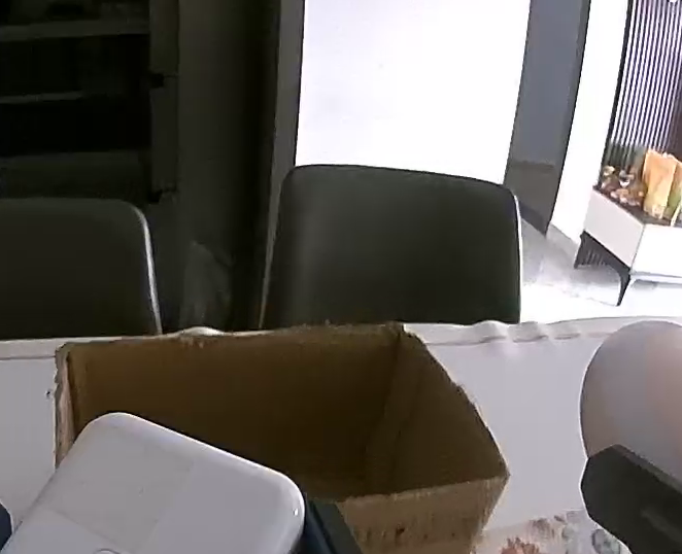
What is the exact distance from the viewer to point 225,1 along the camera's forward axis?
1.482 meters

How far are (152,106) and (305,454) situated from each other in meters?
1.317

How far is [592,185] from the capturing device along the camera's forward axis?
113.18 inches

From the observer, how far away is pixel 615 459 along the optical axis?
0.135 m

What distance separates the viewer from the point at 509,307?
0.954m

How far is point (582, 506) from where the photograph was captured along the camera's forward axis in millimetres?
527

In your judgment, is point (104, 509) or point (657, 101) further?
point (657, 101)

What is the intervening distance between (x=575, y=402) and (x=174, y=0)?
1317mm

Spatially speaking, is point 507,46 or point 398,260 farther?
point 507,46

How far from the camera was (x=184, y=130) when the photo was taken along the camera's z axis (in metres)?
1.609

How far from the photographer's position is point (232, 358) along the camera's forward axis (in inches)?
15.72

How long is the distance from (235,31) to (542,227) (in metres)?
2.322

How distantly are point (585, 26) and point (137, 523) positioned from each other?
10.643ft

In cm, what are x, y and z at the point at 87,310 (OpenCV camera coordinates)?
(-27.7, 3.5, 65.5)

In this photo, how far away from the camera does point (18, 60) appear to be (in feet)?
4.824

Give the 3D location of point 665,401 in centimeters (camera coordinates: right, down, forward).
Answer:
(8.2, 2.6, 13.9)
